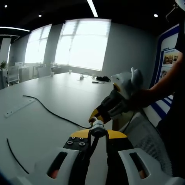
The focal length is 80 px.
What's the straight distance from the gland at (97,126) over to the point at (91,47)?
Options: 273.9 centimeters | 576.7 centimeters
273.9 centimeters

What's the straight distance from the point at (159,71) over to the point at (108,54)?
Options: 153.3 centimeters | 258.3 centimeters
153.3 centimeters

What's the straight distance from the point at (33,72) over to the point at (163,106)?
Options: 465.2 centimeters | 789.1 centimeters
465.2 centimeters

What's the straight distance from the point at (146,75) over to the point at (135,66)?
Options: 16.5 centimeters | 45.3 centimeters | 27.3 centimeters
45.3 centimeters

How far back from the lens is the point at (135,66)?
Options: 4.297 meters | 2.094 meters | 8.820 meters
2.094 meters

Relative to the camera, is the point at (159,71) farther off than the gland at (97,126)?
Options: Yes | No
Yes

